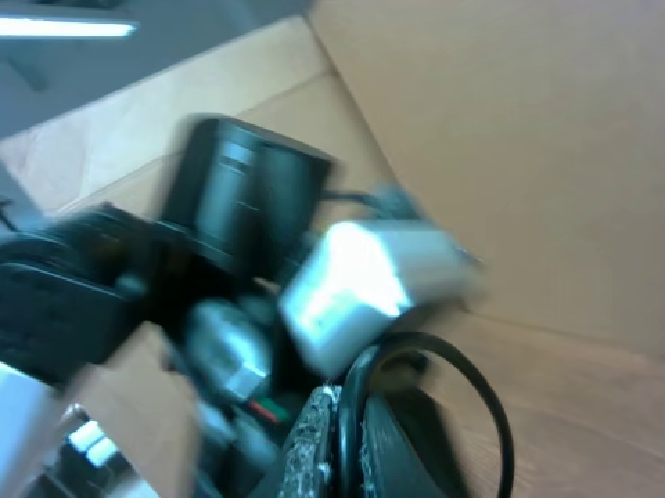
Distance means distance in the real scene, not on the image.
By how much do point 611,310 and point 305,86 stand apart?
2.583ft

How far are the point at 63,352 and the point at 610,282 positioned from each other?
69.8cm

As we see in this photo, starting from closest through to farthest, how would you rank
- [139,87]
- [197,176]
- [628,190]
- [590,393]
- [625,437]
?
1. [197,176]
2. [628,190]
3. [625,437]
4. [590,393]
5. [139,87]

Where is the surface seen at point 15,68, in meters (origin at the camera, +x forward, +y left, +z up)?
(3.629, 2.471, 1.416)

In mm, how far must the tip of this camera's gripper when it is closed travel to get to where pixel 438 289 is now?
42

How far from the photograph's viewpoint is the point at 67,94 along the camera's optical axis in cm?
376.0

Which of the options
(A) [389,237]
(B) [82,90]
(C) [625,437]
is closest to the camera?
(A) [389,237]

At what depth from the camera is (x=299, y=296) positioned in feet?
0.448

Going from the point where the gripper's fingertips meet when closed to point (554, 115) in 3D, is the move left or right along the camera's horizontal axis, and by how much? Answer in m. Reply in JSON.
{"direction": "right", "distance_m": 0.285}

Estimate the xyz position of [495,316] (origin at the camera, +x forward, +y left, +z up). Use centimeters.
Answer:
(98.3, -36.4, -15.0)

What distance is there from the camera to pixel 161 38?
3992 mm

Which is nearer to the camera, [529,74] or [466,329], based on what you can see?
[529,74]

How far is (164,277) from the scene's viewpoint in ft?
0.696

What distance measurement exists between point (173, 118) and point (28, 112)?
351.3cm

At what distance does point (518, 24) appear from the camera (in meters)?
0.537

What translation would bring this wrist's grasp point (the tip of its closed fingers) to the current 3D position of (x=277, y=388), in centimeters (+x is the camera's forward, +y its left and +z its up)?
(6.9, 2.5, -1.6)

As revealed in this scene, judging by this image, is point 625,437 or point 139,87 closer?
point 625,437

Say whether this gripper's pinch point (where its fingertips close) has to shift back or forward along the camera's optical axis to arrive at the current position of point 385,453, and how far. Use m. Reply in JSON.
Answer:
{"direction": "back", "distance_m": 0.030}

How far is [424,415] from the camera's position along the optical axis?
0.159 meters

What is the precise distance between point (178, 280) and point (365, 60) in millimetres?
748

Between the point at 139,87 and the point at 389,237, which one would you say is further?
the point at 139,87

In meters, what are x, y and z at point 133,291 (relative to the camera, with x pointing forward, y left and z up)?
(0.198, 0.085, -0.018)

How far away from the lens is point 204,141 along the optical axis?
190mm

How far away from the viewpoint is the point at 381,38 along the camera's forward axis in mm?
770

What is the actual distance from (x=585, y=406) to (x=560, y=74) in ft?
1.585

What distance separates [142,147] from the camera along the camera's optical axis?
92.1 cm

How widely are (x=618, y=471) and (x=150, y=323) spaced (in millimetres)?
608
